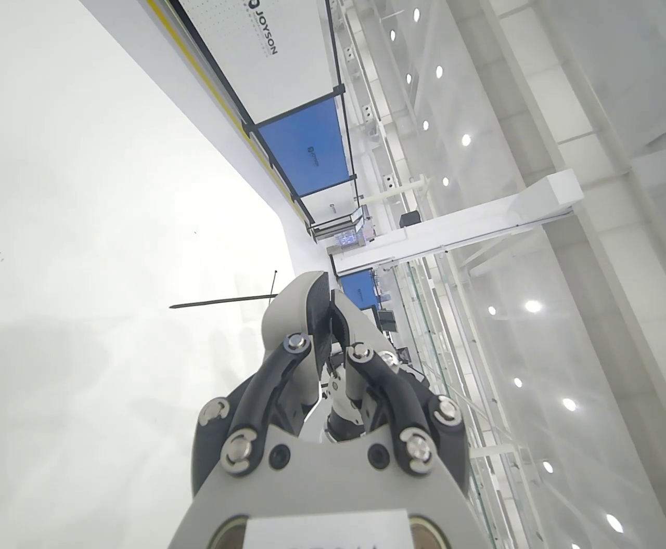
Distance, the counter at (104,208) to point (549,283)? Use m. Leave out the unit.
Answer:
3.90
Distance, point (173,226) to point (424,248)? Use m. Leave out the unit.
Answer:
3.87
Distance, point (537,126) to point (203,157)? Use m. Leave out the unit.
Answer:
3.62
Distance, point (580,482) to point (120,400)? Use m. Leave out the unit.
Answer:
4.81
